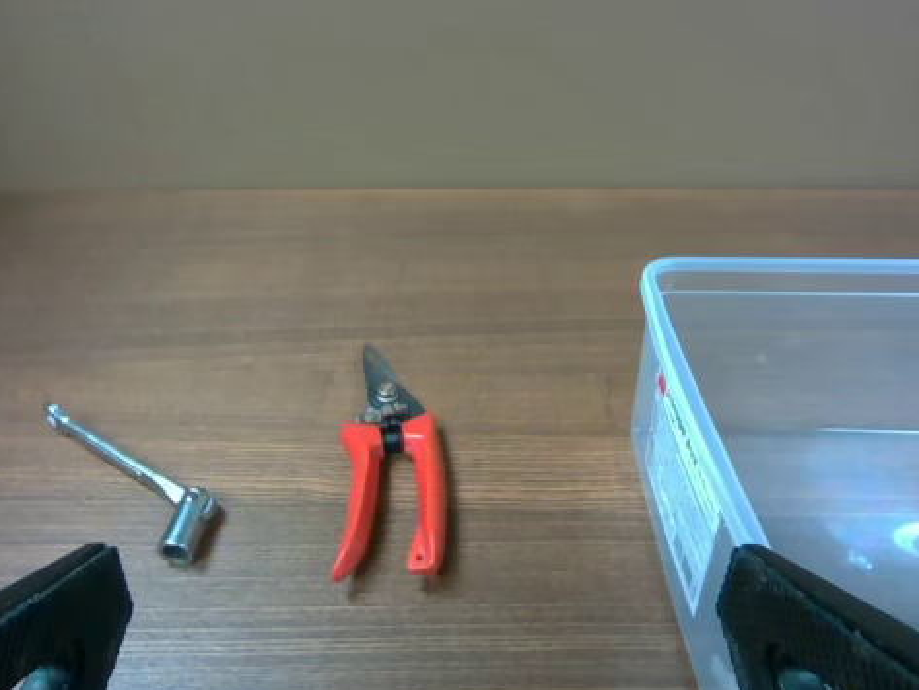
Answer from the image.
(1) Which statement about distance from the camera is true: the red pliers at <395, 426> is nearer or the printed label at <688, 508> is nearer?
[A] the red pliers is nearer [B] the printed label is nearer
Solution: B
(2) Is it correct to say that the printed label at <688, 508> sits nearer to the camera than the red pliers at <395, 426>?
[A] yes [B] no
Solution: A
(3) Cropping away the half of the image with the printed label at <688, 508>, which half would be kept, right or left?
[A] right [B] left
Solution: B
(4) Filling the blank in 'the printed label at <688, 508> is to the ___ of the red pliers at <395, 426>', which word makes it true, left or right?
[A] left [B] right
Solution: B
